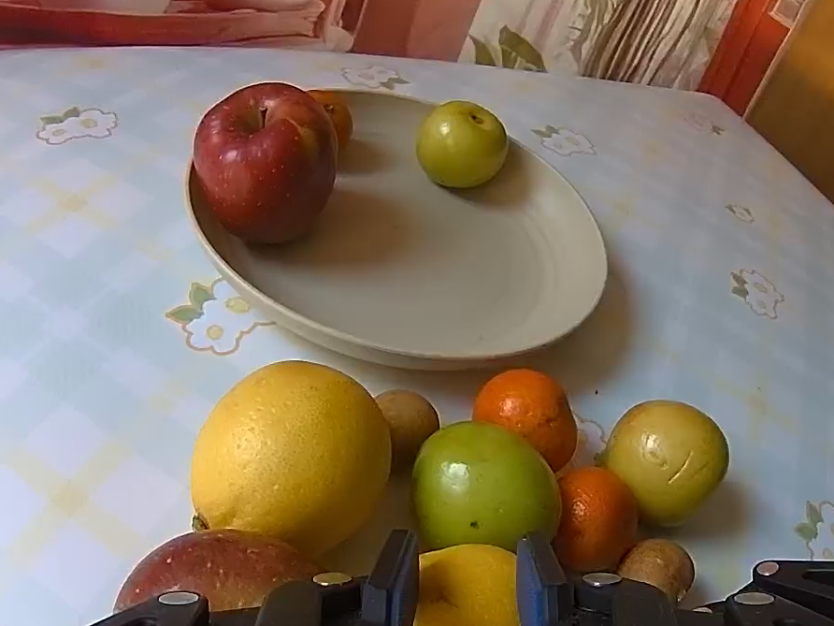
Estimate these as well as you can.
Question: Someone named the side of the dark red apple located at (x=266, y=146) that the green apple located at (x=464, y=141) is on and got it right. Which side did they name, left or right?
Answer: Right.

Question: An instruction says 'move ___ from the dark red apple located at (x=266, y=146) to reach the green apple located at (x=464, y=141)' in the camera's view. Which word would make it wrong, left or right?
Answer: Left.

